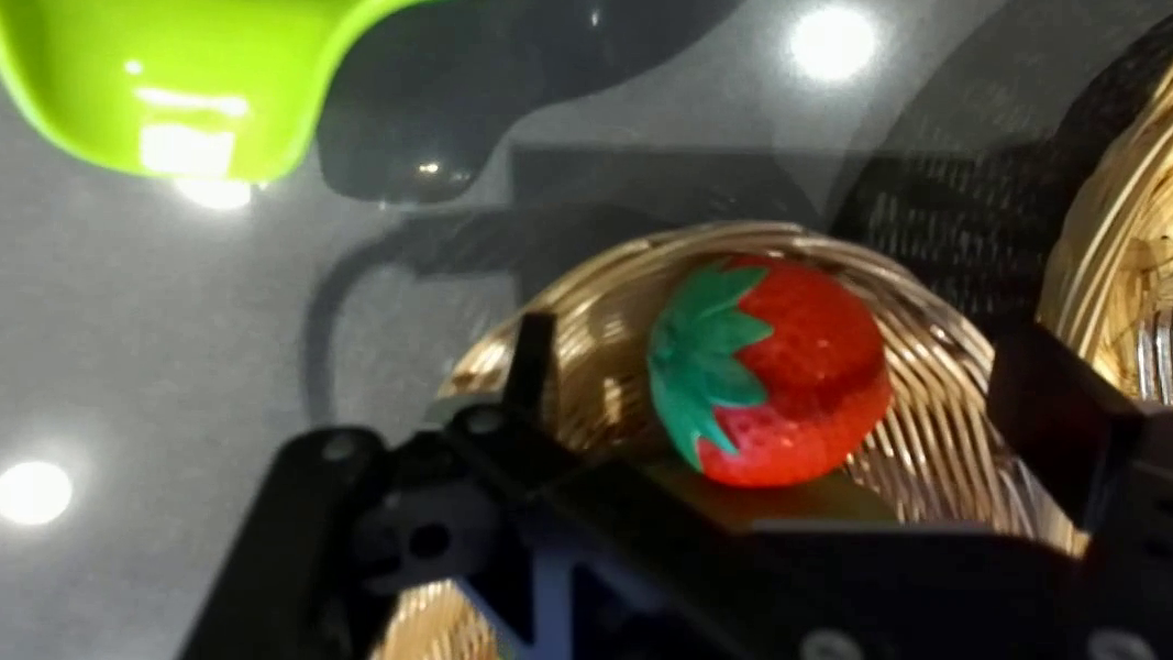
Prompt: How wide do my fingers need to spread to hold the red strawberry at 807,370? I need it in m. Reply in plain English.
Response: Side to side, the width of the red strawberry at 807,370 is about 0.04m.

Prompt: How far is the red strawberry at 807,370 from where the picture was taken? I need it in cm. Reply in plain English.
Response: The red strawberry at 807,370 is at a depth of 14cm.

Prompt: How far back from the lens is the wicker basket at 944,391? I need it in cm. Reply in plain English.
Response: The depth of the wicker basket at 944,391 is 18cm.

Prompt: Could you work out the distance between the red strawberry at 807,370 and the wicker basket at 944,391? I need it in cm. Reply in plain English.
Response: In the real scene, the red strawberry at 807,370 and the wicker basket at 944,391 are separated by 6cm, point to point.

